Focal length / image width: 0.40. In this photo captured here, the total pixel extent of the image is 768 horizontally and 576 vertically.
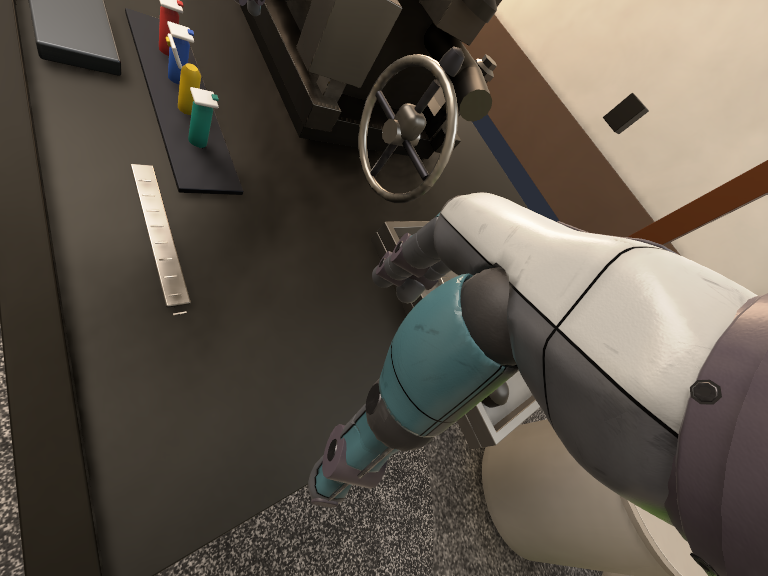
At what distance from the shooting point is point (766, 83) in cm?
131.0

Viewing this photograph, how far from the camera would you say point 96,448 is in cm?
30.3

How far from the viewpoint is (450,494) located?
1275 millimetres

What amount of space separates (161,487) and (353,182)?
0.58m

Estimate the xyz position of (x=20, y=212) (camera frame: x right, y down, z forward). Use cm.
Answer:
(-37.8, -7.8, 34.1)

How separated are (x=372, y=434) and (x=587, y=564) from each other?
145.3cm

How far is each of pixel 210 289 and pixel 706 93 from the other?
82.84 inches

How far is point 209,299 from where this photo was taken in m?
0.42

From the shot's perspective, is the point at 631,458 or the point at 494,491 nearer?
the point at 631,458

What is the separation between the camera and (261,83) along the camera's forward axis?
0.69 m

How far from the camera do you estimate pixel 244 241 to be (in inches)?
19.24

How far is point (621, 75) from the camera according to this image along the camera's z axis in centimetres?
164.3

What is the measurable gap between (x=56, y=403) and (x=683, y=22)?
2.37m

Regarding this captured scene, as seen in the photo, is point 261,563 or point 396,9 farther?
point 261,563

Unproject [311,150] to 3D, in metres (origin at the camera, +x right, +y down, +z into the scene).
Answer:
(-0.149, -0.282, 0.673)

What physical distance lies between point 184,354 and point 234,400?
7.8 centimetres

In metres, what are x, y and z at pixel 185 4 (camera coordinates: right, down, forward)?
(-0.411, -0.587, 0.679)

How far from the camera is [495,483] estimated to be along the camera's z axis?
4.277 feet

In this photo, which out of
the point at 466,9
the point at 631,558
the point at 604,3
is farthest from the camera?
the point at 604,3

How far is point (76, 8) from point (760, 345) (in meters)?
0.81

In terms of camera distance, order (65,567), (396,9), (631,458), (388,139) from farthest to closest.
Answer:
1. (396,9)
2. (388,139)
3. (65,567)
4. (631,458)

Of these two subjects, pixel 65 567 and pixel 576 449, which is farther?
pixel 65 567

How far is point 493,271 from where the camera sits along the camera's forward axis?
9.9 cm
